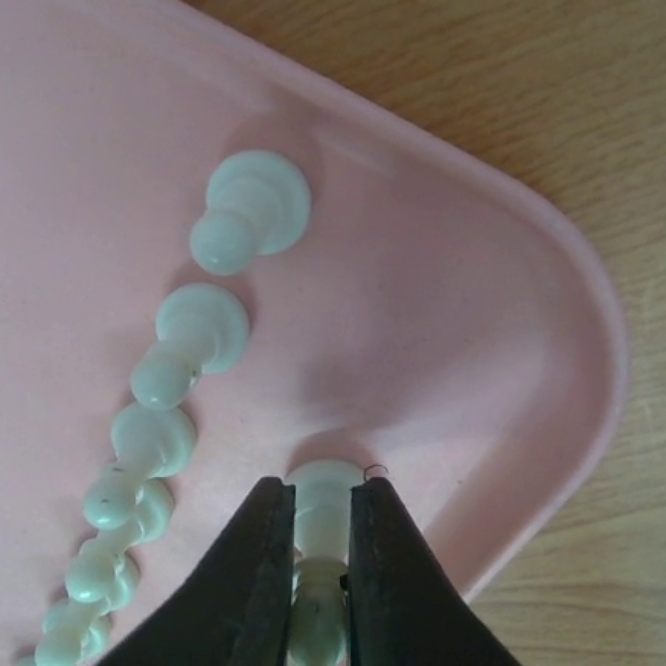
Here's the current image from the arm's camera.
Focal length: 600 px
**Question:** Wider than 0.03 m? I mean the white pawn near column 256, row 197.
**Answer:** no

**Question:** I want to know how far the white pawn near column 256, row 197 is from the camera. I need it in meters. Just the number.
**Answer:** 0.08

**Question:** i need the depth for the pink tray near column 40, row 113
I need it in meters. Just the number.
**Answer:** 0.09

